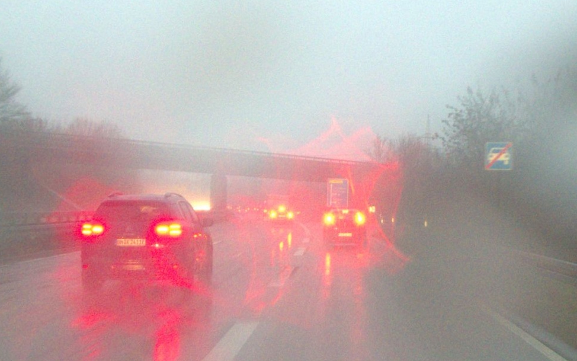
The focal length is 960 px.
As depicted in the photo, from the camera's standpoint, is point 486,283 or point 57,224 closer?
point 57,224

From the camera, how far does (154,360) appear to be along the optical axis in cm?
1498

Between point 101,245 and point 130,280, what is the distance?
685 mm

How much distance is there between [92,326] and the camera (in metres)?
14.8

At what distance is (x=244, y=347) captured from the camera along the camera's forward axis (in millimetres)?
10396

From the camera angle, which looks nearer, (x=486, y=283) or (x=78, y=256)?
(x=78, y=256)

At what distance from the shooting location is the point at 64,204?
14.9 m

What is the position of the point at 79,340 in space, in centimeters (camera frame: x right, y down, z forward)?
(-315, 231, 1476)

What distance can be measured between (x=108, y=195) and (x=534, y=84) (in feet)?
35.1

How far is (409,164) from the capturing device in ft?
72.0

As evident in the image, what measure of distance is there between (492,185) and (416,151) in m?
1.90

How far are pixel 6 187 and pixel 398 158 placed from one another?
30.5 ft

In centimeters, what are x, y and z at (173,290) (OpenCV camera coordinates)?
(-180, 165, 1521)

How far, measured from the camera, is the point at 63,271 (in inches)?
597

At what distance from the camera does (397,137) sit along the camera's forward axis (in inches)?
863

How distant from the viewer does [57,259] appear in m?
15.1

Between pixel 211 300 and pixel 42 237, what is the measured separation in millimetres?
2707

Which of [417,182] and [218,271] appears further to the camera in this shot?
[417,182]

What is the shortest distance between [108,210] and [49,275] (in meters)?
1.30

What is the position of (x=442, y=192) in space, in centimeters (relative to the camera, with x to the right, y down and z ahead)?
(354, 26, 2172)

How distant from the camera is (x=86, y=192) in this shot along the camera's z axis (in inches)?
592
